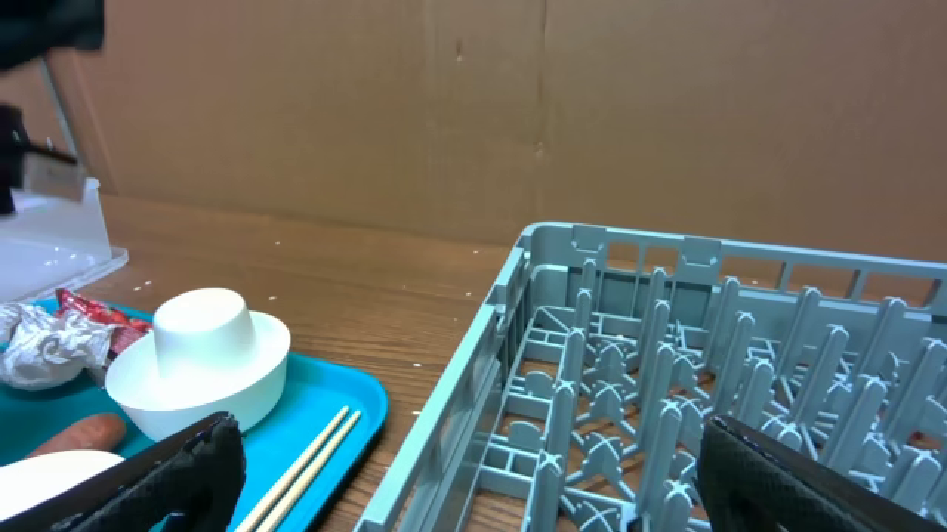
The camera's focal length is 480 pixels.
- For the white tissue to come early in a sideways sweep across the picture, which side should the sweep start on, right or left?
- Left.
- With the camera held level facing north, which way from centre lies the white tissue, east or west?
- West.
